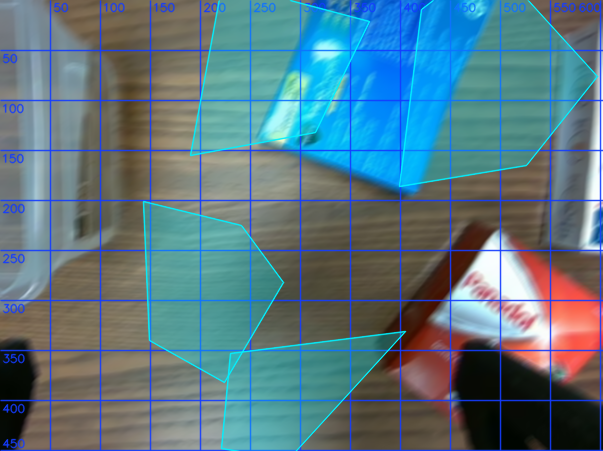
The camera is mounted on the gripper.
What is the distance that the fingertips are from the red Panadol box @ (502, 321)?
~6.7 inches
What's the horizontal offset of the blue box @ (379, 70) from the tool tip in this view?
2.6 inches right
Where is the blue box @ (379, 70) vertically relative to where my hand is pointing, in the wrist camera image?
1.6 inches up
